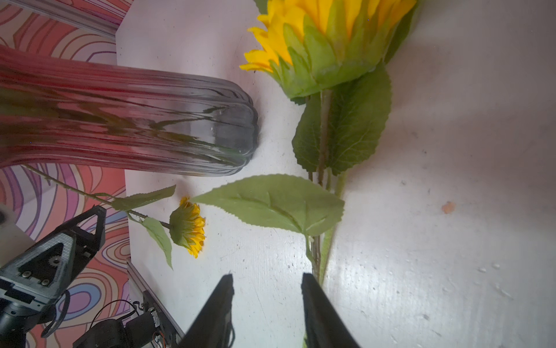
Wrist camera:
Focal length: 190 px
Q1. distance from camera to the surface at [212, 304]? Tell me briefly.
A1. From where the picture was taken, the surface at [212, 304] is about 7.3 centimeters away.

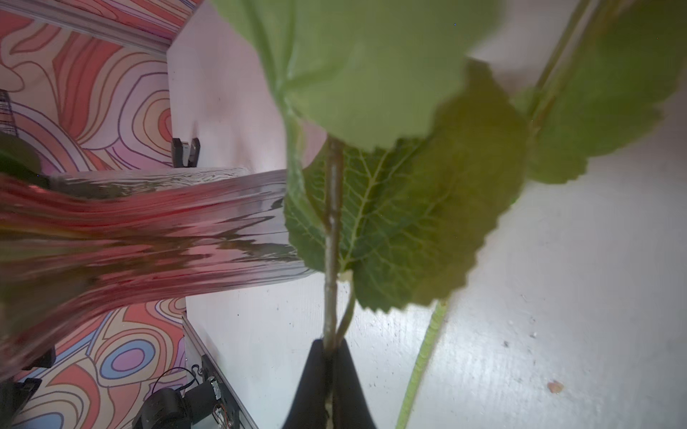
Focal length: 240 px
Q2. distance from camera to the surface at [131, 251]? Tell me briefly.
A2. From where the picture was taken, the surface at [131, 251] is about 14.0 centimeters away.

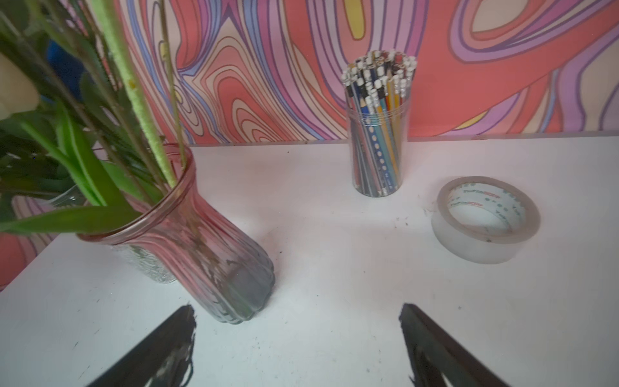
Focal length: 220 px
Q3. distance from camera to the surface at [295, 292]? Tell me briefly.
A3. From where the picture was taken, the surface at [295, 292] is about 30.9 centimeters away.

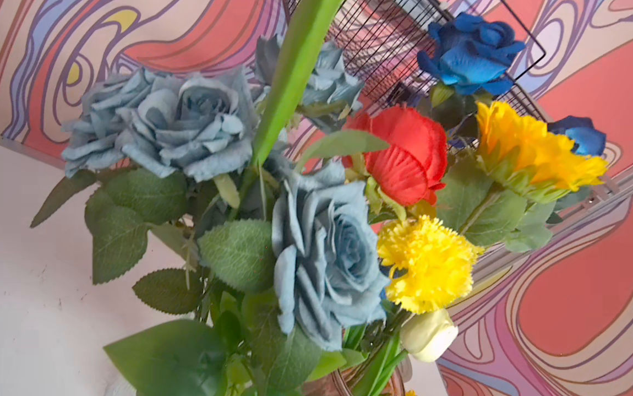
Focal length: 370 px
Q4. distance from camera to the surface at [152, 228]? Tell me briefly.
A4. From where the picture was taken, the surface at [152, 228] is about 19.4 centimeters away.

